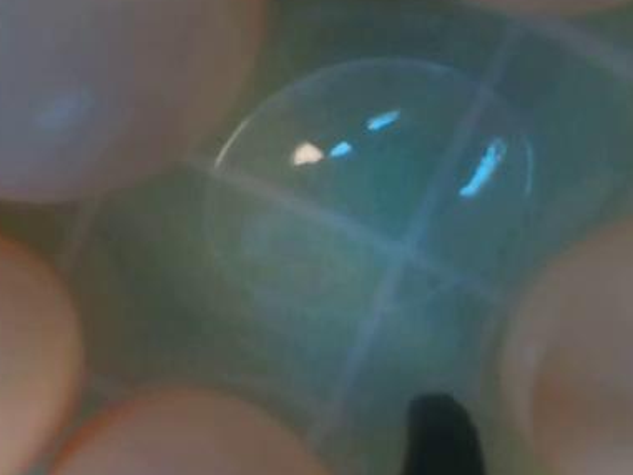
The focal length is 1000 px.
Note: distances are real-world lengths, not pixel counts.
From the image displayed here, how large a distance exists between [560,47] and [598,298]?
4.5cm

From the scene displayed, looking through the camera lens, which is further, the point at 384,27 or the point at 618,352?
the point at 384,27

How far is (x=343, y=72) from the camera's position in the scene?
0.158 metres

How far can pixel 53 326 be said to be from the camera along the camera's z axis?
13.9cm

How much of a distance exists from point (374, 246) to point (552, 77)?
0.038 meters

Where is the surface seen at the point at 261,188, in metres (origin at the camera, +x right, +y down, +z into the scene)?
(-0.009, -0.008, 0.161)

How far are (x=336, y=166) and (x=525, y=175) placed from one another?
30 mm

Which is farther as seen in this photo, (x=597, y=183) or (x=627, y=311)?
(x=597, y=183)

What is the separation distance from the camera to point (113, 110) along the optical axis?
12.3cm

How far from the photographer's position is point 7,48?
4.69 inches

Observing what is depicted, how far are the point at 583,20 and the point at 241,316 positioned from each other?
7.1 cm

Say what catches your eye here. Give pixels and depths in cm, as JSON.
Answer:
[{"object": "empty moulded cup", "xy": [371, 191], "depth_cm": 16.1}]

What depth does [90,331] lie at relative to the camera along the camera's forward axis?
0.167 meters

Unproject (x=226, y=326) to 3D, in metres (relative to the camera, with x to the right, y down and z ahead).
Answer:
(-0.015, 0.015, 0.166)

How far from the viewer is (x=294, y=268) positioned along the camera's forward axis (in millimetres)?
163

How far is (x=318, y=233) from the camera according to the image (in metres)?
0.162

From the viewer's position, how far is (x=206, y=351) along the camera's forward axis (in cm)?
16.7
